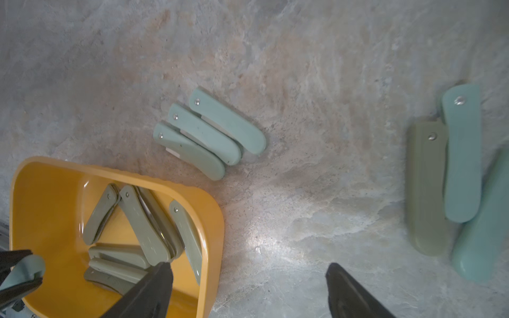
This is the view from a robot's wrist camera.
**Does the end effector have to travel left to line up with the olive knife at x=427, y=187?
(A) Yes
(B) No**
B

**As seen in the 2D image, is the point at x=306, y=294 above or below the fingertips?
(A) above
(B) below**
B

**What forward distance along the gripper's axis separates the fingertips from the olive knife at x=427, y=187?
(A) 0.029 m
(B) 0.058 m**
B

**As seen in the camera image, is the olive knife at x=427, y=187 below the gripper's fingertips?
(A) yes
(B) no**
B

